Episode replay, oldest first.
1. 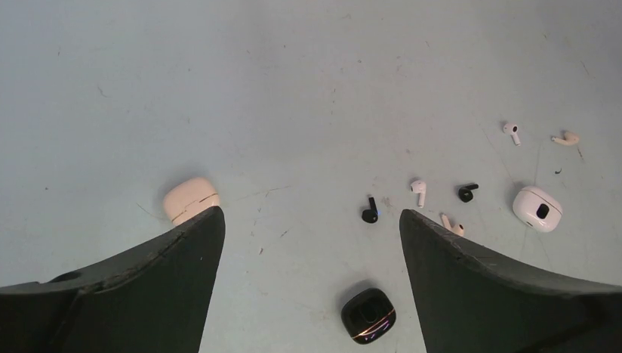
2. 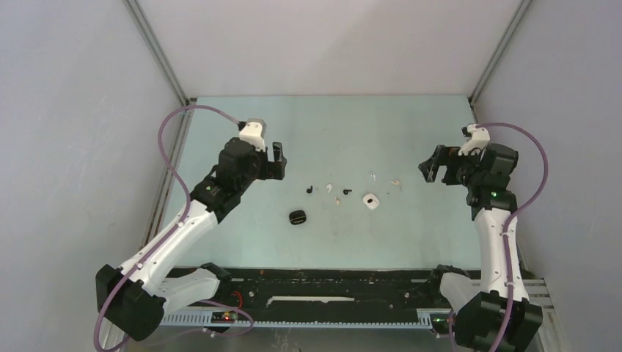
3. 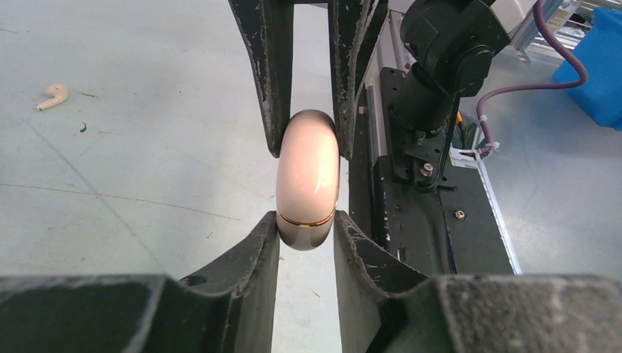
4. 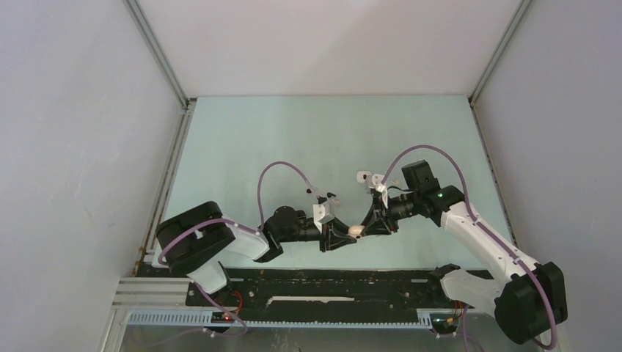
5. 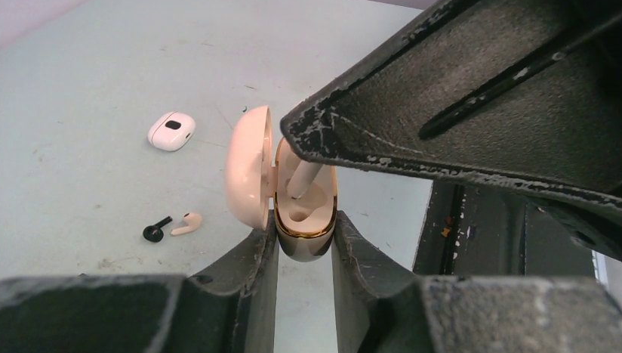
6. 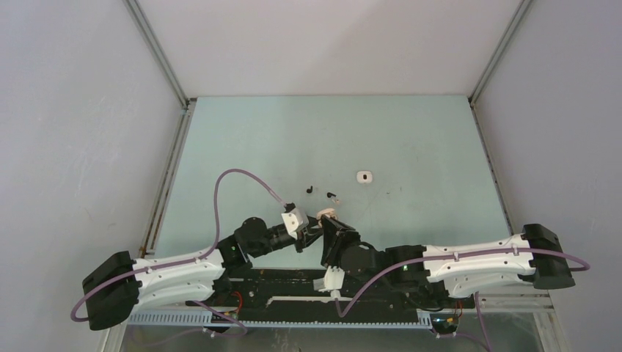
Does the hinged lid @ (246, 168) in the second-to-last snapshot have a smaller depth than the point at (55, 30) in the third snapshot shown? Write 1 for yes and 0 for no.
1
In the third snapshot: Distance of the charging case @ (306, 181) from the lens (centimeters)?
10.9
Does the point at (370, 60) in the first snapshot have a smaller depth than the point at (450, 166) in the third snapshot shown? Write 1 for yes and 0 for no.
0
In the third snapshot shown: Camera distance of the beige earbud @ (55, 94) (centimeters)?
31.1
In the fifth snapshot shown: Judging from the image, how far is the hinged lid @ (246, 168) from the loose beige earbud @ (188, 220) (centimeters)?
24.1
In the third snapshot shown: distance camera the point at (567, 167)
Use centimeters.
40.6
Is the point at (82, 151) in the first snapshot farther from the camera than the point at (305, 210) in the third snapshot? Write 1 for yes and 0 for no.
1
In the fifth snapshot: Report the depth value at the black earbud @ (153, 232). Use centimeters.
31.5
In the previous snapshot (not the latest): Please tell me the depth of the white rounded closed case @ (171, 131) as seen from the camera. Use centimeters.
37.8
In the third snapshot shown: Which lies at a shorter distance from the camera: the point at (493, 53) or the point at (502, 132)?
point at (493, 53)
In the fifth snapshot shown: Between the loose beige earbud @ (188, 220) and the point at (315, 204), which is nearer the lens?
point at (315, 204)
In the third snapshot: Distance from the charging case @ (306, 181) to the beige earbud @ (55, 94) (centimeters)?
32.8
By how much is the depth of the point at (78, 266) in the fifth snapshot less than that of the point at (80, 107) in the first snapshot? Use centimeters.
6.8
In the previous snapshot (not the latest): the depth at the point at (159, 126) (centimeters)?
38.2
